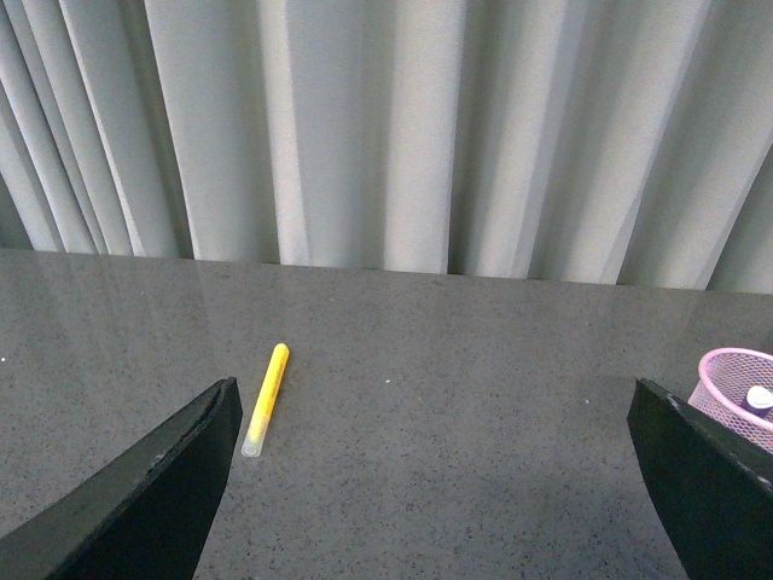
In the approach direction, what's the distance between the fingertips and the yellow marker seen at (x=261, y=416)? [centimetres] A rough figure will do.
23 cm ahead.
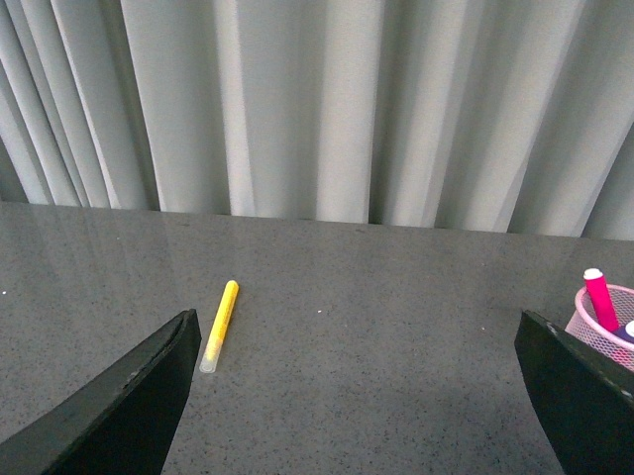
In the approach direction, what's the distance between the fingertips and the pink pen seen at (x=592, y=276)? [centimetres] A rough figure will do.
22 cm ahead.
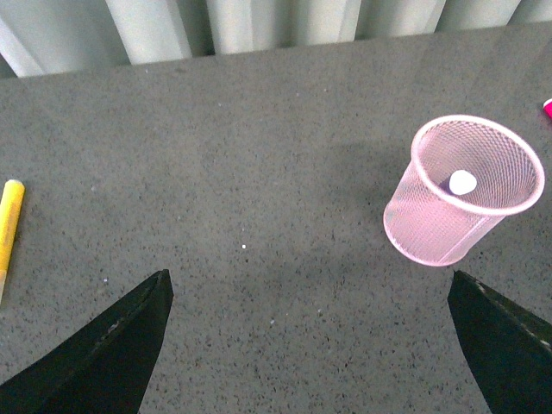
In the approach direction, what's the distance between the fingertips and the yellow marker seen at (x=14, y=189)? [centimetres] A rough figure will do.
22 cm ahead.
